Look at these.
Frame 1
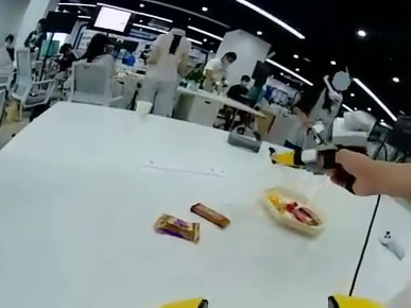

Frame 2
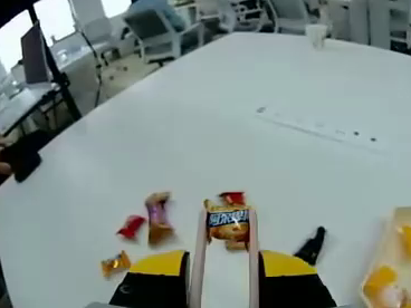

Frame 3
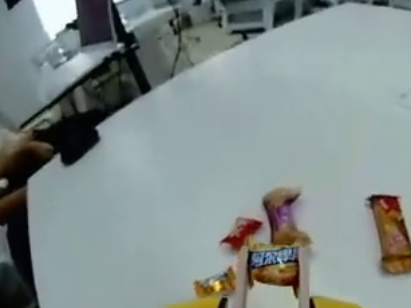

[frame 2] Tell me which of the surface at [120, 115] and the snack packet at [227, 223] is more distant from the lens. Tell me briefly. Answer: The surface at [120, 115] sits farther back.
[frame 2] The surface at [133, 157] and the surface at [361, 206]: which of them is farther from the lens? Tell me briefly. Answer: The surface at [133, 157], I'd say.
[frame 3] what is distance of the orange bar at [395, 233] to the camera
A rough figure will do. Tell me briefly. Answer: It's roughly 200 mm from the lens.
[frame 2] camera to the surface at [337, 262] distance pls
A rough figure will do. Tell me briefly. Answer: The depth is 214 mm.
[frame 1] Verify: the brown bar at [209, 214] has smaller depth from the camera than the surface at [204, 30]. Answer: yes
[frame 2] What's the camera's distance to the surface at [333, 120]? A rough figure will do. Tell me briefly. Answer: That's 395 mm.
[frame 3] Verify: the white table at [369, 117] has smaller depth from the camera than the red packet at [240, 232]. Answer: no
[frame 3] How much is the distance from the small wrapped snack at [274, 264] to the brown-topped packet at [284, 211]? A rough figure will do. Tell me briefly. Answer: The distance is about 145 mm.
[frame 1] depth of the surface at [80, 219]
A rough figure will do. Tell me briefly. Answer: The depth is 351 mm.
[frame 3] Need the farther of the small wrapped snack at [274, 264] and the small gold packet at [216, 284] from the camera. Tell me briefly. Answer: Probably the small gold packet.
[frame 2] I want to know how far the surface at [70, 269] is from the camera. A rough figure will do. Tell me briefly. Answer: Close to 277 mm.
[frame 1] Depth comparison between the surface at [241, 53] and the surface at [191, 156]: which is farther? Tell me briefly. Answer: The surface at [241, 53] is more distant.
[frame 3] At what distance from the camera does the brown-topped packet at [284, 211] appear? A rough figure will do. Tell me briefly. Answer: That's 252 mm.
